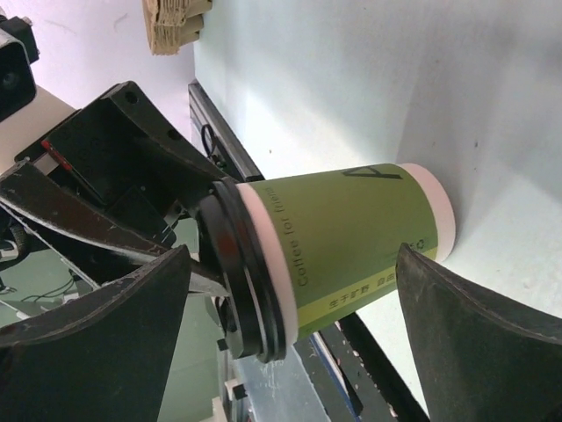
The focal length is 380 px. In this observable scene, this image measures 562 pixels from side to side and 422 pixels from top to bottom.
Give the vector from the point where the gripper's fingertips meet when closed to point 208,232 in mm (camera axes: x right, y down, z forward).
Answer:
(-33, -8, 3)

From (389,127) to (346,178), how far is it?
71 mm

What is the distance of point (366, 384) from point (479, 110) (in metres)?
0.238

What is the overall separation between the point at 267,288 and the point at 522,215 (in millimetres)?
114

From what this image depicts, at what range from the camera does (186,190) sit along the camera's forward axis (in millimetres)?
253

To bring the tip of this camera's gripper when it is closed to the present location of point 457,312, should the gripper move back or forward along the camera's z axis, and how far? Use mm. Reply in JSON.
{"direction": "back", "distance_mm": 58}

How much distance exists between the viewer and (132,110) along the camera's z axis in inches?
8.97

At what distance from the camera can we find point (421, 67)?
0.197m

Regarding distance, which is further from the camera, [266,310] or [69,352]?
[266,310]

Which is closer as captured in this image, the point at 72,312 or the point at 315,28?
the point at 72,312

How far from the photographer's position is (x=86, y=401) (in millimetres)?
76

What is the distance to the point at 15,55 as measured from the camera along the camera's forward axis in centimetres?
18.6

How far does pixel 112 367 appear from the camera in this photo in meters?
0.087

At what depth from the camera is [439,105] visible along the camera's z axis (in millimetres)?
191

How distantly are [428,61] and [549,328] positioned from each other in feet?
0.524

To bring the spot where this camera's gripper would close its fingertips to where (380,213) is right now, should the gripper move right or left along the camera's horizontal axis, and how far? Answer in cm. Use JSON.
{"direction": "right", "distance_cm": 4.1}

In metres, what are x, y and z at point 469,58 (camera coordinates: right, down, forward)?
(0.087, -0.070, 0.170)

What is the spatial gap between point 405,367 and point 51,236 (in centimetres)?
23.6

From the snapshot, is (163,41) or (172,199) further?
(163,41)

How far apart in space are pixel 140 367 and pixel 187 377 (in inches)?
44.73

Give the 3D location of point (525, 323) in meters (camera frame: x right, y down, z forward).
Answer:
(0.050, 0.023, 0.074)

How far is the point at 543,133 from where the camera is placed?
0.475 feet

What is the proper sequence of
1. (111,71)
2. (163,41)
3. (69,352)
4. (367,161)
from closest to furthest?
(69,352)
(367,161)
(163,41)
(111,71)

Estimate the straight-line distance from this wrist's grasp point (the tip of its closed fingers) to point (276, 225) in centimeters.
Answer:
1.3

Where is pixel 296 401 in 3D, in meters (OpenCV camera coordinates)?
(0.020, 0.248, 0.491)

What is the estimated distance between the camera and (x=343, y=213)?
0.163 metres

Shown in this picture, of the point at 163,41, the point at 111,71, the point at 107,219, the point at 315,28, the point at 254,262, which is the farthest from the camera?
the point at 111,71
